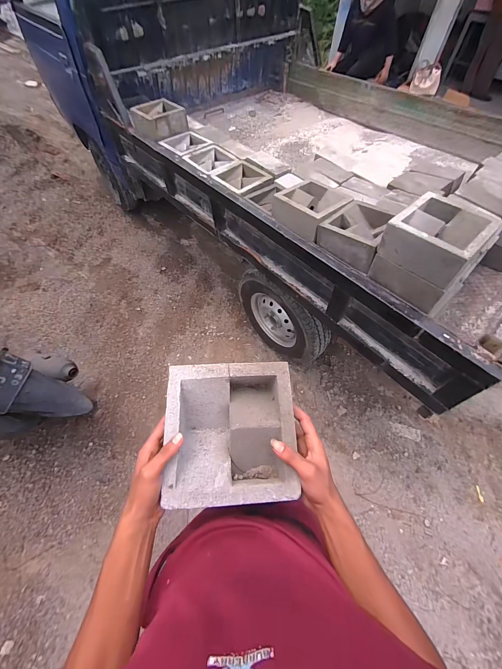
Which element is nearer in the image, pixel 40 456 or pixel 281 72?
pixel 40 456

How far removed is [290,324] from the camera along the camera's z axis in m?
1.40

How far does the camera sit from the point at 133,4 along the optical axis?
1271mm

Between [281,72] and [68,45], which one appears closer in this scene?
[68,45]

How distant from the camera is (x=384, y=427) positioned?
4.853 feet

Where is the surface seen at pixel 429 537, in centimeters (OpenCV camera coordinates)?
(78.4, 88.7, 122.1)

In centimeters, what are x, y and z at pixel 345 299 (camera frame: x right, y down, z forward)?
(31.9, -11.8, 91.2)

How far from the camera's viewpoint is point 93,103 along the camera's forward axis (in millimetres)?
1451

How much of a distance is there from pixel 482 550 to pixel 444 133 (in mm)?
2084

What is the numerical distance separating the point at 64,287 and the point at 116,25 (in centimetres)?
148.5

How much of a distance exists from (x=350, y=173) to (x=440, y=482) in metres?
1.50

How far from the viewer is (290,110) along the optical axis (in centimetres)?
189.3

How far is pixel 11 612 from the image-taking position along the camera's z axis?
42.27 inches

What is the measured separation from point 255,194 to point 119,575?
1156mm

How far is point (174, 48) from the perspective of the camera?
4.860 ft

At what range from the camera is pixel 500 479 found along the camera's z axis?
1337 mm

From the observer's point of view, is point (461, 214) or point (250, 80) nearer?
point (461, 214)

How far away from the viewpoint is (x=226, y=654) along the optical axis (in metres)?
0.22

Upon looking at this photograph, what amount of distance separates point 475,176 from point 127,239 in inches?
87.35

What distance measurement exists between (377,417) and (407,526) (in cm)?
47.7

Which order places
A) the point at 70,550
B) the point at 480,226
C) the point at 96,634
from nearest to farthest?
the point at 96,634 < the point at 480,226 < the point at 70,550

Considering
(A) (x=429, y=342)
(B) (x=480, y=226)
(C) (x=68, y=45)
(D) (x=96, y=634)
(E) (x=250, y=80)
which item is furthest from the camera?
(E) (x=250, y=80)

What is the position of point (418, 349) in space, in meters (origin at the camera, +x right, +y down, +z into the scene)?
(0.500, 0.042, 0.812)
